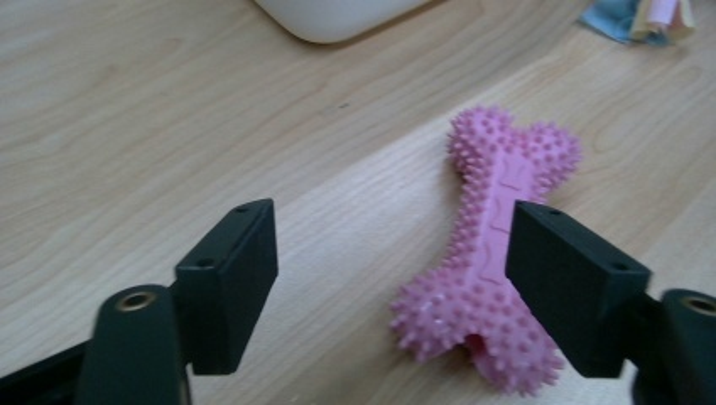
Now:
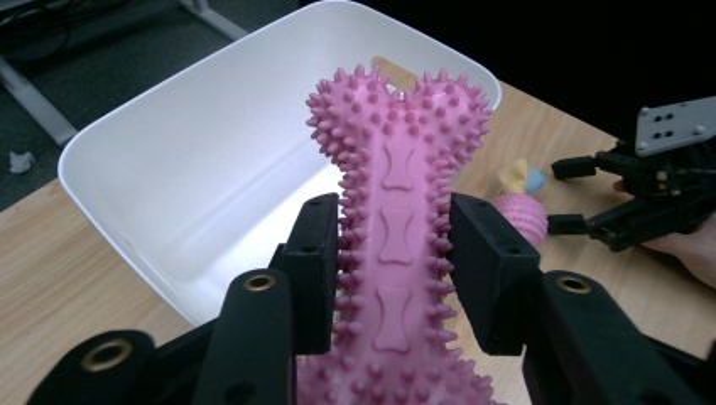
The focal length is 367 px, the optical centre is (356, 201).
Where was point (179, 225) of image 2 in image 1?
out of view
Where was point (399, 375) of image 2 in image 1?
moved
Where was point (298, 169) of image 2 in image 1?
out of view
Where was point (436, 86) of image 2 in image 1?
moved
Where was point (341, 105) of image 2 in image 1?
moved
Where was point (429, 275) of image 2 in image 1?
moved
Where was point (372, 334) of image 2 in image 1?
moved
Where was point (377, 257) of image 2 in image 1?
moved
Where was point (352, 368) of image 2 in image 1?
moved
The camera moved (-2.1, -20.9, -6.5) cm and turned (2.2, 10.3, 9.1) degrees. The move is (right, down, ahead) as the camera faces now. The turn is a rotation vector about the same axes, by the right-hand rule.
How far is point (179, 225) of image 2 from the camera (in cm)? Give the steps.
In image 1: out of view, so can't triangulate
Estimated depth ≈ 31.9 cm
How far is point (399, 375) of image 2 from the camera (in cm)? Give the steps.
In image 1: it moved, so can't triangulate
Estimated depth ≈ 7.5 cm
